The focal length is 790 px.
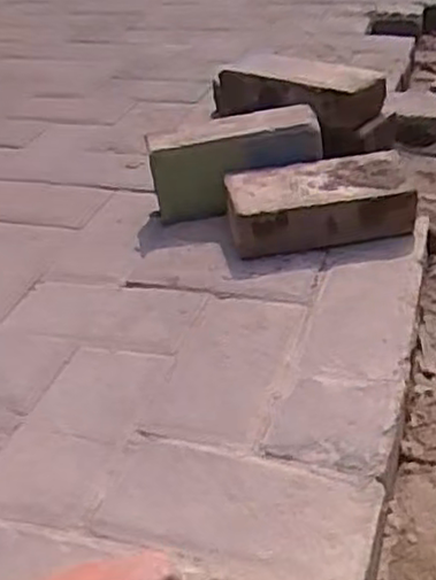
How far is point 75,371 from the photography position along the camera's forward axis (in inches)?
30.03

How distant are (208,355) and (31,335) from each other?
189mm

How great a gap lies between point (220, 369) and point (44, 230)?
0.373 metres

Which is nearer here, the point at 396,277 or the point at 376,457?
the point at 376,457

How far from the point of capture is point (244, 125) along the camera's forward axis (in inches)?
36.92

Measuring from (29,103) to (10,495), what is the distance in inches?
33.49

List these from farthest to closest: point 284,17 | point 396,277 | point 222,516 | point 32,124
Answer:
point 284,17
point 32,124
point 396,277
point 222,516

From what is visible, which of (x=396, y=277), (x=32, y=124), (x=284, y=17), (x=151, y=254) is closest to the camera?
(x=396, y=277)

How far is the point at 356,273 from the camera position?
84.3 cm

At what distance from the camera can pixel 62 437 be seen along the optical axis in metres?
0.690

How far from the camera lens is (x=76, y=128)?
125.4cm

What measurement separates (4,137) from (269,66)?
0.434m

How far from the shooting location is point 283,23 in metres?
1.614

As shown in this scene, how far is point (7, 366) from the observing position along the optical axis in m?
0.779

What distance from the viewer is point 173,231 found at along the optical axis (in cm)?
96.0

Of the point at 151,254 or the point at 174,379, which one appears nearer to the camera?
the point at 174,379

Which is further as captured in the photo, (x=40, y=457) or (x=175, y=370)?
(x=175, y=370)

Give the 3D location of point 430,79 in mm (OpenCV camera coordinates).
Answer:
(387, -383, 1403)

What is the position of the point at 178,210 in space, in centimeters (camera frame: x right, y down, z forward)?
(-4.8, -9.8, 97.5)

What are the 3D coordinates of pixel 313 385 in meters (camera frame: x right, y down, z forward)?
(0.085, 0.085, 0.707)

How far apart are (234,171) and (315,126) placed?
11.7cm

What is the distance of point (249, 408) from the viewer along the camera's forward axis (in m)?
0.690

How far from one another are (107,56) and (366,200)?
0.872 m
